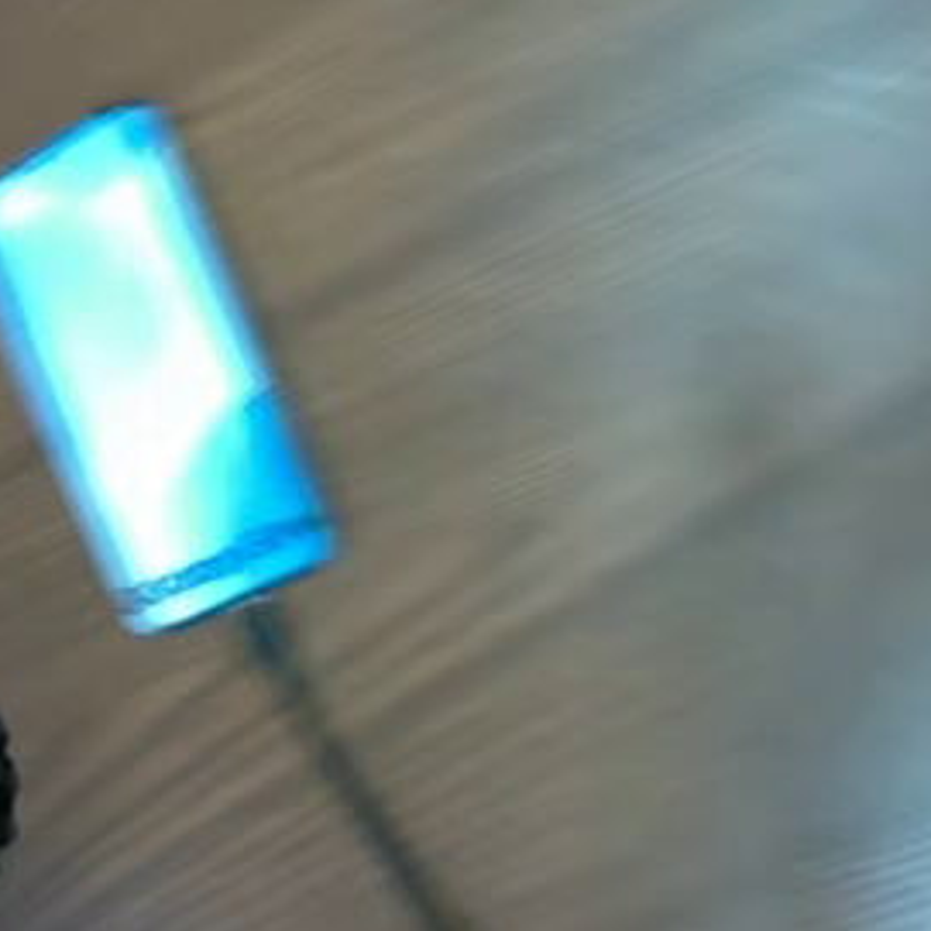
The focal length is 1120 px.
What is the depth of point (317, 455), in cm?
34.5
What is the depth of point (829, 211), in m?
0.297
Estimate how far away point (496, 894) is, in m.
0.337
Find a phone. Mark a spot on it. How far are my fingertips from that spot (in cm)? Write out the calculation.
Where the fingertips would meet: pixel (560, 730), depth ≈ 9.5 cm
Phone: pixel (87, 252), depth ≈ 35.9 cm
Ahead = object depth - fingertip depth = 35.9 - 9.5 = 26.4 cm
Right of the fingertips ≈ -15.3 cm
Down from the fingertips ≈ -5.7 cm
Distance = √(ahead² + right² + down²) = √(26.4² + (-15.3)² + (-5.7)²) = 31.0 cm
